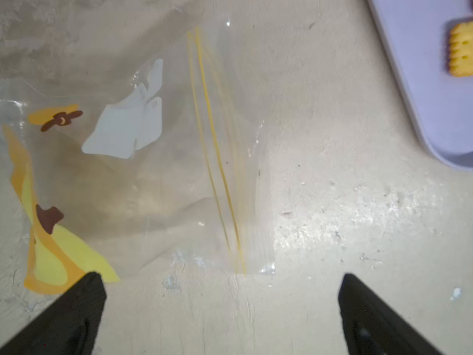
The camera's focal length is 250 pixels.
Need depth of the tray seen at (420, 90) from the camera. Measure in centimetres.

17.9 cm

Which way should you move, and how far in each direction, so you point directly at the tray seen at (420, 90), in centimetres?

right by 14.0 cm; up by 4.0 cm

